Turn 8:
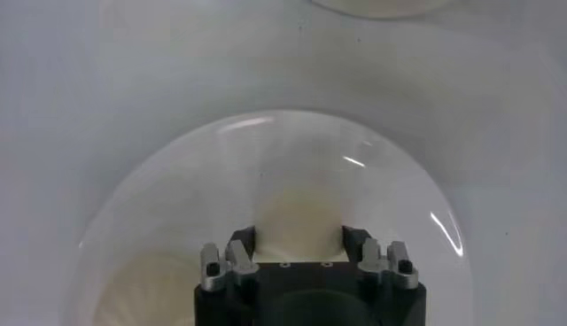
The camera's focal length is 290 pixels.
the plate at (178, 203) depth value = 22 cm
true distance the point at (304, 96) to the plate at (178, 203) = 13 cm
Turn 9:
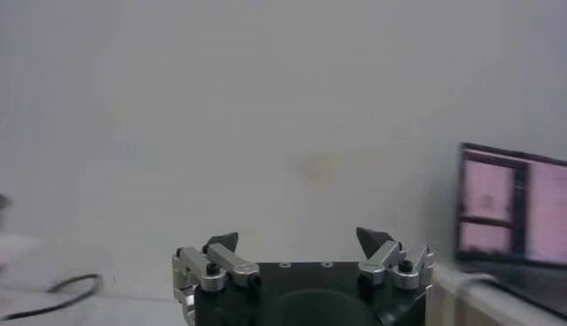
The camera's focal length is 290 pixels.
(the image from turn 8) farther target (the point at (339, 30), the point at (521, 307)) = the point at (521, 307)
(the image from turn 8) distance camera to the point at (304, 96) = 24 cm
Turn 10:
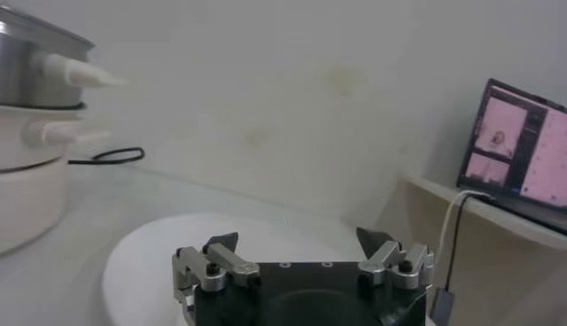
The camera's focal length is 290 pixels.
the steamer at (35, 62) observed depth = 25 cm
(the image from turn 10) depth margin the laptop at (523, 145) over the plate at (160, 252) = 35 cm
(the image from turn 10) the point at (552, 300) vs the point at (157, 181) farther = the point at (552, 300)
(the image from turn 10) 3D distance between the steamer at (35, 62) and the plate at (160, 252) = 22 cm
